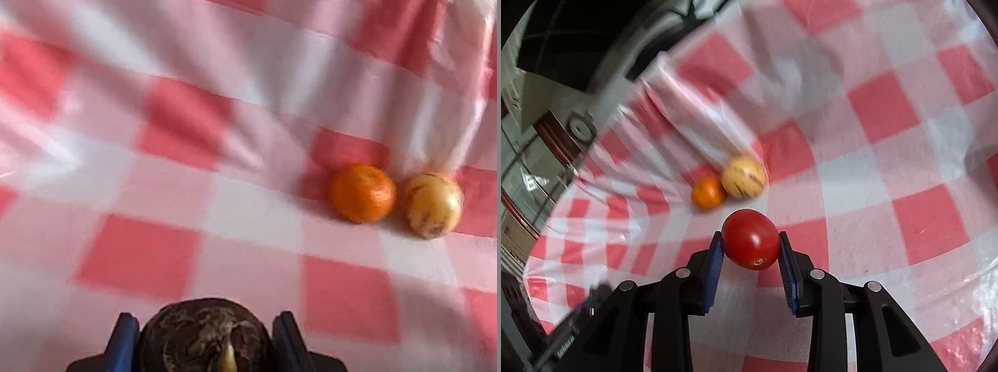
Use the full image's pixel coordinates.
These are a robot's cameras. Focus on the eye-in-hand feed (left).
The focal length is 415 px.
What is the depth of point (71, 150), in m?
0.259
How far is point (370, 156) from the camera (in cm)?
27.1
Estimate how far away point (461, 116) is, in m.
0.231
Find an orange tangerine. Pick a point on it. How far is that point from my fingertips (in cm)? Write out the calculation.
Where the fingertips would meet: pixel (207, 330), depth: about 13.1 cm
Orange tangerine: pixel (362, 192), depth: about 25.0 cm
Ahead = object depth - fingertip depth = 25.0 - 13.1 = 11.9 cm
Right of the fingertips: about 9.8 cm
Down from the fingertips: about -5.5 cm
Distance = sqrt(ahead^2 + right^2 + down^2) = sqrt(11.9^2 + 9.8^2 + (-5.5)^2) = 16.4 cm
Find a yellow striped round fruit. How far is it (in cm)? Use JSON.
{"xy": [431, 204], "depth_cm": 24.6}
